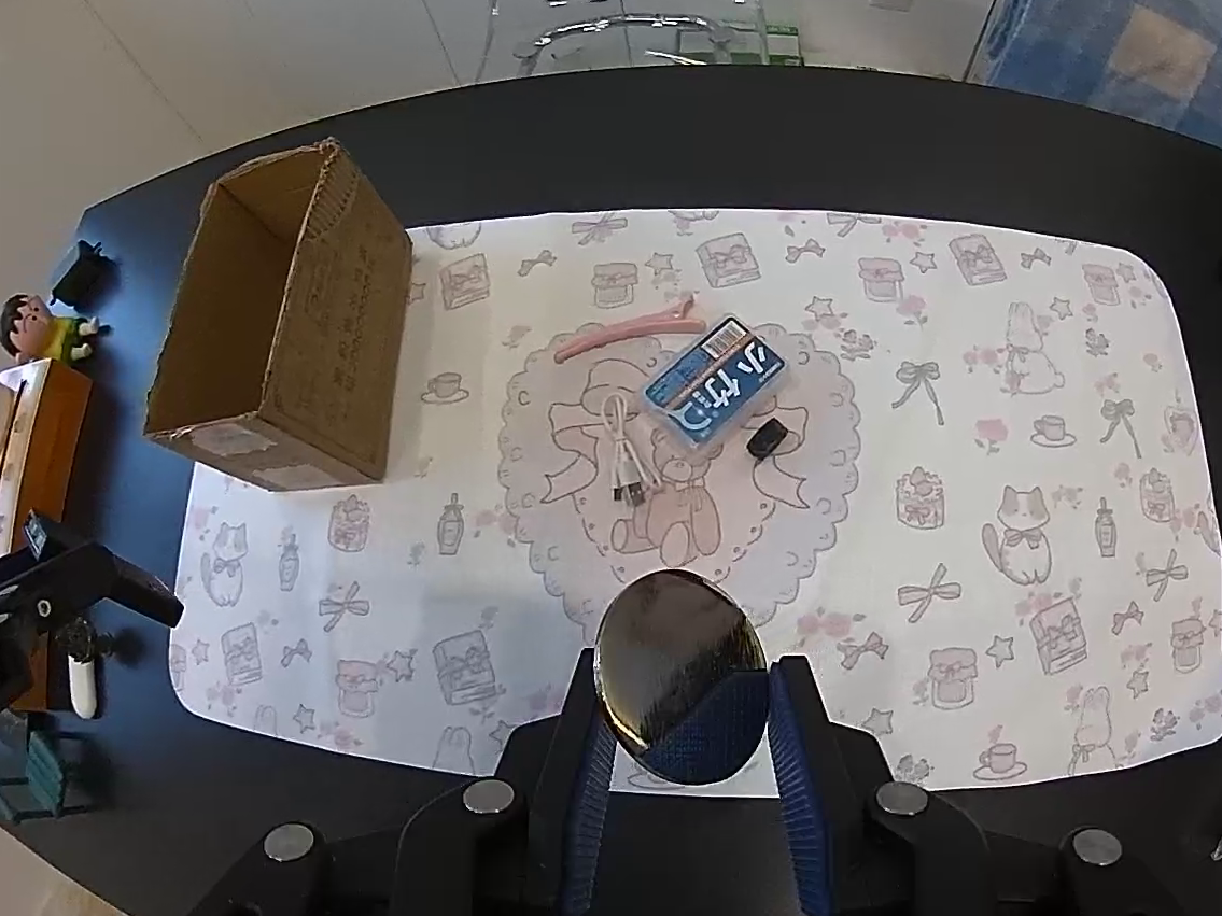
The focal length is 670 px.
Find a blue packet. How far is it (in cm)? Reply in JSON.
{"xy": [712, 382], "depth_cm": 38.2}
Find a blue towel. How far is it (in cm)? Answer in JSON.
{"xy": [1094, 17], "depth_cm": 48.9}
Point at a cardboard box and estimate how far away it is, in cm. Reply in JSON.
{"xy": [275, 372], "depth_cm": 29.2}
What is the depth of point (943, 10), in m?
1.005
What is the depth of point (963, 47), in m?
1.095
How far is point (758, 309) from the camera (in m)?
0.425
